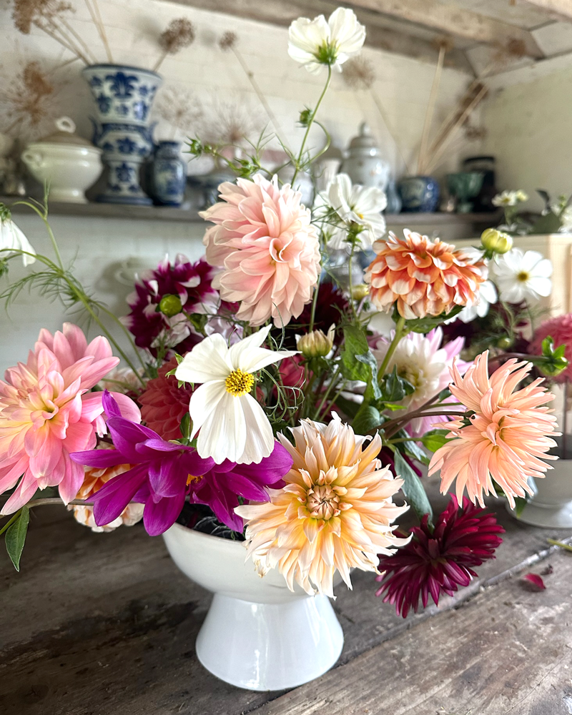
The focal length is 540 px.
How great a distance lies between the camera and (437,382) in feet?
1.64

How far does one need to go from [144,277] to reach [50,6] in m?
0.86

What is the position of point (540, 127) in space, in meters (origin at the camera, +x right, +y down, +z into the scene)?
(0.76, -0.69, 1.60)

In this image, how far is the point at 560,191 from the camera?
1.57 metres

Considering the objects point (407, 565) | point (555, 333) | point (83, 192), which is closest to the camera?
point (407, 565)

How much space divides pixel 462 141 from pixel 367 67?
1.44 feet

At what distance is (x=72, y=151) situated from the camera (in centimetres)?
102

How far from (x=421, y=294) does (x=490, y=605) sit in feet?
1.31

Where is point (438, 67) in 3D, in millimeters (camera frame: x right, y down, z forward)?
(457, -869, 1604)

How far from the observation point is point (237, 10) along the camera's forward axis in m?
1.30

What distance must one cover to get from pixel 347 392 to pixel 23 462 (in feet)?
0.97

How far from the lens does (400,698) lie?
1.52 ft

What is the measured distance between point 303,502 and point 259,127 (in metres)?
1.24

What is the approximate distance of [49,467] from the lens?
1.11 ft

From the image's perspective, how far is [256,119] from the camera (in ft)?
4.48

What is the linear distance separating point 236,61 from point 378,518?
130cm

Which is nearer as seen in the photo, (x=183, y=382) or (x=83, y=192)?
(x=183, y=382)

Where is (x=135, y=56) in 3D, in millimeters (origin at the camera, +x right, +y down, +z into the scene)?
(-337, -675, 1198)

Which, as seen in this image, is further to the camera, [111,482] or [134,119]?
[134,119]

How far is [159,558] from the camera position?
685 mm

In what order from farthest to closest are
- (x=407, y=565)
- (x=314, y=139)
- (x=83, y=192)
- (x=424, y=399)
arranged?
1. (x=314, y=139)
2. (x=83, y=192)
3. (x=424, y=399)
4. (x=407, y=565)

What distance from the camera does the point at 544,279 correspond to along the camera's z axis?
0.70 meters
